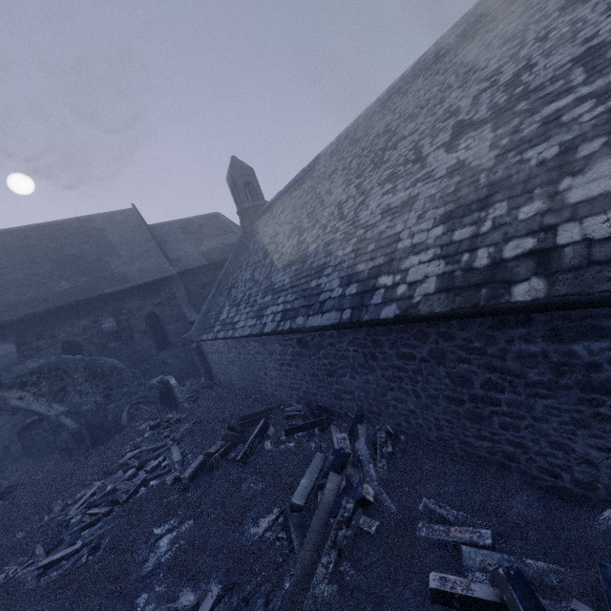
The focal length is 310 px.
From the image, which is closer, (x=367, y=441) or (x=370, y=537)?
(x=370, y=537)

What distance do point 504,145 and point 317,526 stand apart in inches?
254

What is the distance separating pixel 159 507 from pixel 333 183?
10335 mm

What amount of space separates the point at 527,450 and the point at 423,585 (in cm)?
218

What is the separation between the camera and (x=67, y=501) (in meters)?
9.09

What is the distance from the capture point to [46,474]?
1259 centimetres

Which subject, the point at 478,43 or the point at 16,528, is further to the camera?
the point at 16,528

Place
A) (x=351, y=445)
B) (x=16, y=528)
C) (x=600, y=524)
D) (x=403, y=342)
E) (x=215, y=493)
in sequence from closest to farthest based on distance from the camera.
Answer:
1. (x=600, y=524)
2. (x=403, y=342)
3. (x=351, y=445)
4. (x=215, y=493)
5. (x=16, y=528)

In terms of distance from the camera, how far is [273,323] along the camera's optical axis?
29.7ft

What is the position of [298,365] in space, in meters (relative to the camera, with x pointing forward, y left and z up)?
(8.69, 0.20, -1.70)

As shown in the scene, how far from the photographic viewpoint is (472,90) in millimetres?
6391

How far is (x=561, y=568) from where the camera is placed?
119 inches

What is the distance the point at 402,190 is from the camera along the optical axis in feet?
21.6

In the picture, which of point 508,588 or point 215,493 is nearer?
point 508,588

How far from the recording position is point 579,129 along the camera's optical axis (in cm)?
383

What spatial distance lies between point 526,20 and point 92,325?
21.0m

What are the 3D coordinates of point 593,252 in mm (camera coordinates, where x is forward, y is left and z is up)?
(3051, -2874, 529)

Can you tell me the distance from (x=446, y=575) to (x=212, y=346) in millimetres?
13945

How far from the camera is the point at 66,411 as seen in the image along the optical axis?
41.8ft

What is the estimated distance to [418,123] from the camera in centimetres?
762

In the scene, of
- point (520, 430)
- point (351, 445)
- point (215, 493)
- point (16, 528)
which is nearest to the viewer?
point (520, 430)

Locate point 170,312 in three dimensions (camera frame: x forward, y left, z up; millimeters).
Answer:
(19500, 8623, -457)

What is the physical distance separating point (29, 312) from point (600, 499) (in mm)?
21355
